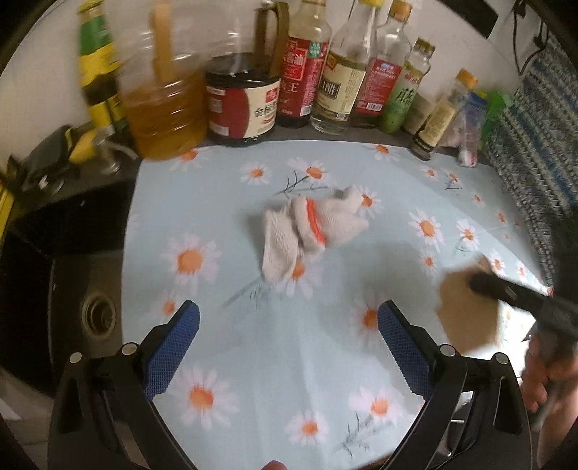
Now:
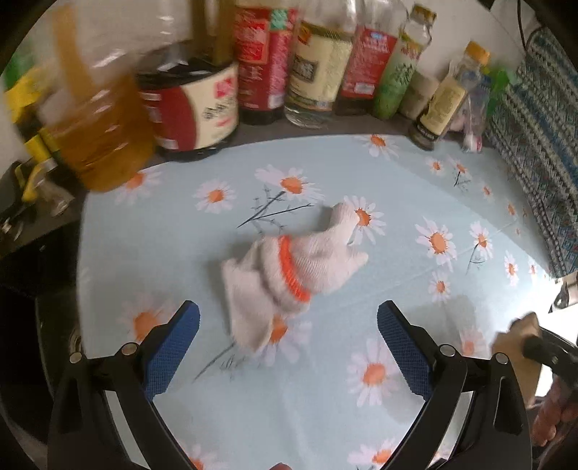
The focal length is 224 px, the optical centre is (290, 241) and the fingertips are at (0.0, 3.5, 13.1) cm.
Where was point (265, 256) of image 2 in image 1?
[297, 206]
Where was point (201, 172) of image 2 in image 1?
[244, 155]
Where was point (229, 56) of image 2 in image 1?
[279, 72]
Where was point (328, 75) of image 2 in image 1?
[347, 94]
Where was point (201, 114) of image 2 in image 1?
[254, 112]
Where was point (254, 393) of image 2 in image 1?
[274, 320]
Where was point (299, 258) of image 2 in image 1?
[320, 210]
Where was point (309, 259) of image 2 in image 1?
[327, 212]
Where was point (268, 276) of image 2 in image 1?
[298, 220]
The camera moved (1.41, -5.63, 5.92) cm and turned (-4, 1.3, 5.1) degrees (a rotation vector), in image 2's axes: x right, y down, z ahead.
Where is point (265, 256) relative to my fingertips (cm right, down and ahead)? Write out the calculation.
In image 1: (297, 206)
Lens distortion: small
Without the rotation = (297, 206) rotated by (4, -1.3, -5.1) degrees = (288, 190)
Shift in y = 190 - 256 = -66 px
Pixels from centre = 190 - 241 = -51 px
Depth = (focal length * move down - pixels from centre * move ahead) / shift = (224 * (-5.63) - (-51) * 5.92) / (-66) = (-1261.12 - (-301.92)) / (-66) = -959.2 / (-66) = 14.5 cm
Right of the camera = (x - centre x) * depth / focal length = (265 - 290) * 14.5 / 224 = -1.6 cm
Down from the camera = (y - centre y) * depth / focal length = (256 - 241) * 14.5 / 224 = 1.0 cm
From the fingertips = (right, down, depth) - fingertips = (-1.6, 1.0, 14.5) - (0.0, 3.5, 13.1) = (-1.6, -2.5, 1.4) cm
Would closing now pinch that exact spot? no
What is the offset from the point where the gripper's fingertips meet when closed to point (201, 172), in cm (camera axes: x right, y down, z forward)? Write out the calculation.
In image 1: (244, 155)
Lens distortion: small
Without the rotation = (244, 155) rotated by (4, -1.3, -5.1) degrees = (229, 141)
Shift in y = 141 - 172 = -31 px
Pixels from centre = 141 - 241 = -100 px
Depth = (focal length * move down - pixels from centre * move ahead) / shift = (224 * (-5.63) - (-100) * 5.92) / (-31) = (-1261.12 - (-592)) / (-31) = -669.12 / (-31) = 21.6 cm
Right of the camera ~ -9.4 cm
Down from the camera ~ -7.3 cm
From the fingertips = (right, down, depth) - fingertips = (-9.4, -7.3, 21.6) - (0.0, 3.5, 13.1) = (-9.4, -10.8, 8.5) cm
Would closing now pinch that exact spot? no
